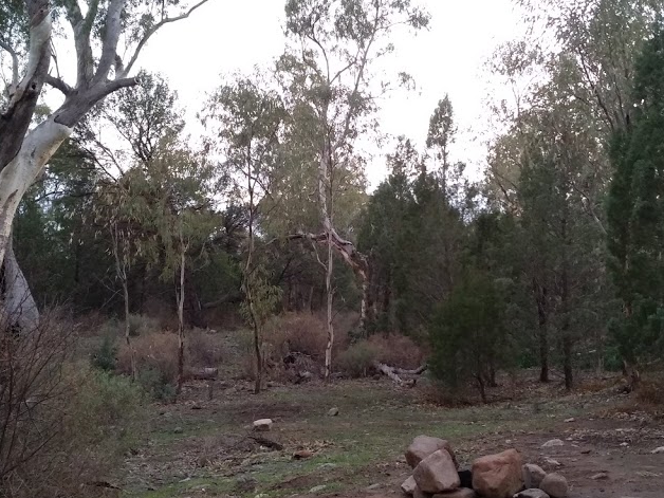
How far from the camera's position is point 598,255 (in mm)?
17245

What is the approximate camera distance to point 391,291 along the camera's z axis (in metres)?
27.2

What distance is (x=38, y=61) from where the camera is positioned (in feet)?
51.3

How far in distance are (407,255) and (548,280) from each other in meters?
6.13

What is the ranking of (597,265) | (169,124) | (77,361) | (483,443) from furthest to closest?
1. (169,124)
2. (597,265)
3. (483,443)
4. (77,361)

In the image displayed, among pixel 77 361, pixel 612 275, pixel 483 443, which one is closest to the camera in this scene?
pixel 77 361

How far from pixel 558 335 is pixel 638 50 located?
6.23m

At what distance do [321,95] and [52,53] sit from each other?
9.31 meters

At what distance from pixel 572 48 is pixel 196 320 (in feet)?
66.5

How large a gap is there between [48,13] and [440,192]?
45.4 feet

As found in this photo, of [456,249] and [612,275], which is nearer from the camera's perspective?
[612,275]

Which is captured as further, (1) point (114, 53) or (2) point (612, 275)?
(1) point (114, 53)

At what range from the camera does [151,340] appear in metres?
23.2

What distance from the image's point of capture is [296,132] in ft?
73.9

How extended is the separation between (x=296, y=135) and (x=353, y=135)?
3199 millimetres

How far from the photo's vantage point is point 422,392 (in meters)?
18.6

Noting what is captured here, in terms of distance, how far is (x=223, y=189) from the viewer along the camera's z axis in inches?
834

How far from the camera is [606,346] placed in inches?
696

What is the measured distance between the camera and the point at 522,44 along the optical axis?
2127 centimetres

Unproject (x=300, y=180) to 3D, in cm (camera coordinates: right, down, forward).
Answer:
(-83, -185, 2175)

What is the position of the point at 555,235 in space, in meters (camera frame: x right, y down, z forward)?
(4.88, -0.30, 17.60)

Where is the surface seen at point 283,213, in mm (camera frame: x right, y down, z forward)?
(-1315, -995, 22301)
